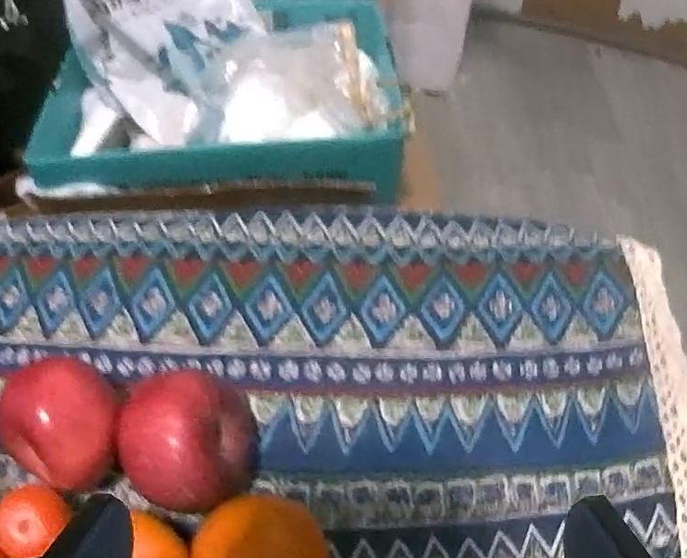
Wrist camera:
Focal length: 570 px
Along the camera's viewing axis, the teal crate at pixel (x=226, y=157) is 47 centimeters out.
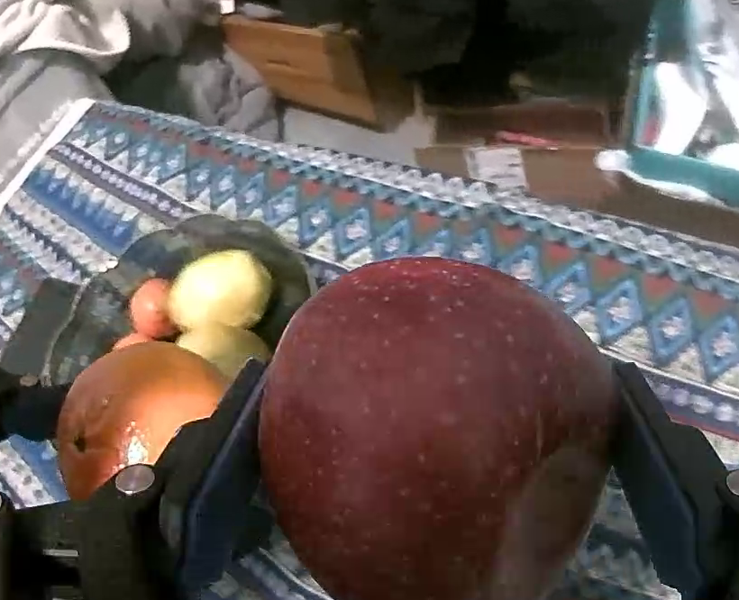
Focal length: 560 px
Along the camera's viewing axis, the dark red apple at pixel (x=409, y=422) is 7 centimeters out.
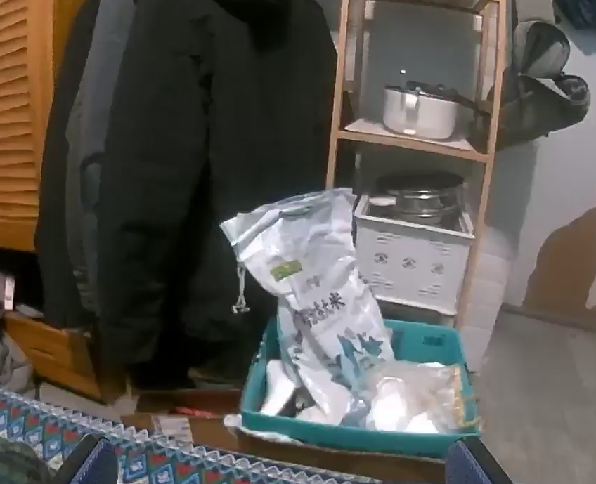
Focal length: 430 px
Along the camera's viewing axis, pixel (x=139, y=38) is 60 centimeters out.
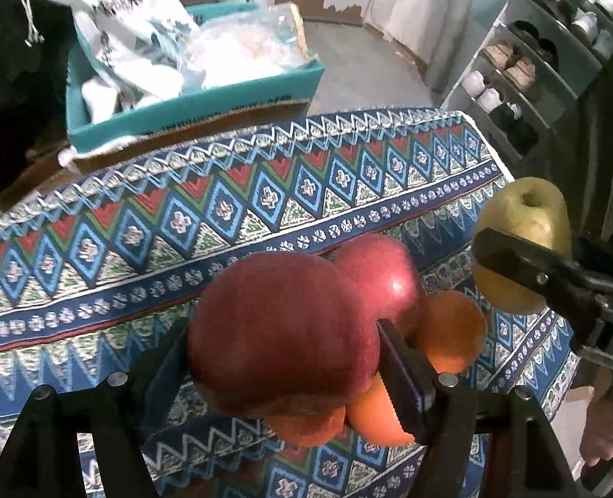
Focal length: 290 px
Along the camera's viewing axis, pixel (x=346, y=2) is 115 centimeters out.
